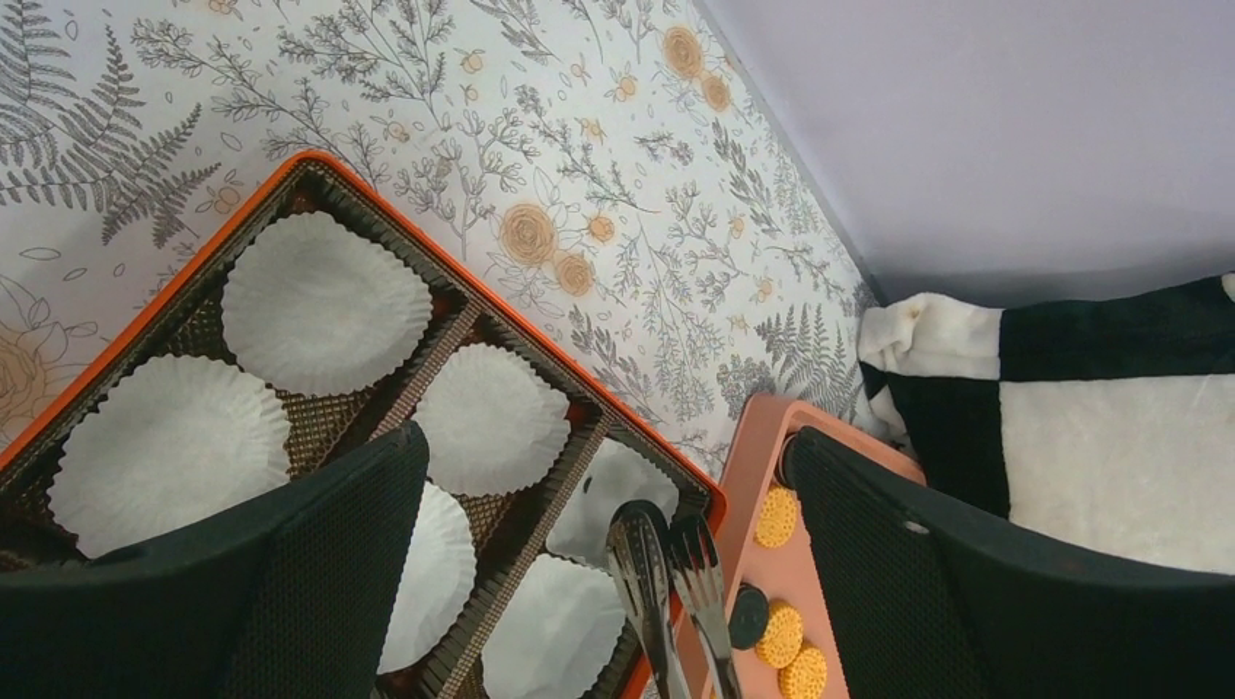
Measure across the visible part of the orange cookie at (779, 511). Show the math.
Real span ≈ 4.7 cm
Edges: (768, 548), (787, 488)
Span in pixels = √((787 - 768)² + (548 - 488)²) = 63 px
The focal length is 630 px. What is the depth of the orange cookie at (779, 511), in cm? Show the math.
Depth = focal length × real span / span in pixels = 630 × 4.7 / 63 = 47.0 cm
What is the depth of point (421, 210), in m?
0.357
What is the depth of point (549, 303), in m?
0.405
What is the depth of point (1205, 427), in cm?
42.2
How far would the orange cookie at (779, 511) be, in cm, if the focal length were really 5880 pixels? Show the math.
Depth = focal length × real span / span in pixels = 5880 × 4.7 / 63 = 438.7 cm
